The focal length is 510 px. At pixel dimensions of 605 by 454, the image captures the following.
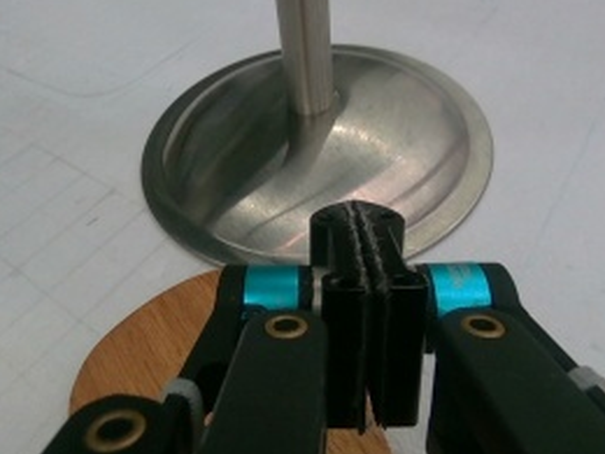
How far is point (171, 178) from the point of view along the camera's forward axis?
0.678 ft

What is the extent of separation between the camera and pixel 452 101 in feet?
0.73

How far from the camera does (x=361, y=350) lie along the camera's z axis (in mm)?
73

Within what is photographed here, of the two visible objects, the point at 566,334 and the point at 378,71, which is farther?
the point at 378,71

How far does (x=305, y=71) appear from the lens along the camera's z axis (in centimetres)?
18.8

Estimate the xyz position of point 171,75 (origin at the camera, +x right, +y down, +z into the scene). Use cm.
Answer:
(-6.9, -7.9, 26.3)

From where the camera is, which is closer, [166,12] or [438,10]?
[438,10]

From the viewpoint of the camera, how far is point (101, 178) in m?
0.21

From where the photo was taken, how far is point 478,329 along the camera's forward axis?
6.5 centimetres

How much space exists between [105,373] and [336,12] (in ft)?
0.77

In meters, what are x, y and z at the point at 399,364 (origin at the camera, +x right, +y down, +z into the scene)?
(0.014, 0.020, 0.073)

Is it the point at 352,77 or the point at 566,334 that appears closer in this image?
the point at 566,334

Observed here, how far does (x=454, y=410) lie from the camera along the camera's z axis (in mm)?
64

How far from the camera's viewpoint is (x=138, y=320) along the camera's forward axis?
0.16 m

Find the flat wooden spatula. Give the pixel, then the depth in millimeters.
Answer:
(157,352), 151 millimeters

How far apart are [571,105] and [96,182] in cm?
20.8

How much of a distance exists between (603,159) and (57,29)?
12.11 inches

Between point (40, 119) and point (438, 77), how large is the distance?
193 mm
